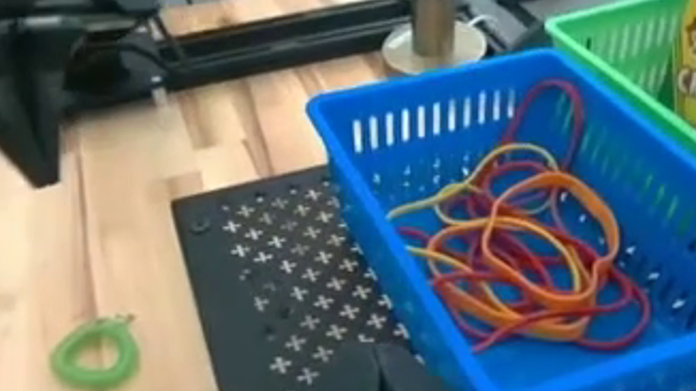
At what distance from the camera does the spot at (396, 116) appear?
Around 28.5 cm
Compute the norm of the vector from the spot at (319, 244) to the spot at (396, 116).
Around 6.2 cm
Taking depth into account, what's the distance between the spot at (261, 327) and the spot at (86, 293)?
Around 24.7 cm
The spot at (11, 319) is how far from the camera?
Around 44.0 cm
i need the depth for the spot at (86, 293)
Around 45.7 cm
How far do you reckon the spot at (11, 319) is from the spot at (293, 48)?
Around 37.1 cm
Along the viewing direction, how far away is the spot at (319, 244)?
Around 29.3 cm
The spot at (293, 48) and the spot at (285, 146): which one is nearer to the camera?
The spot at (285, 146)
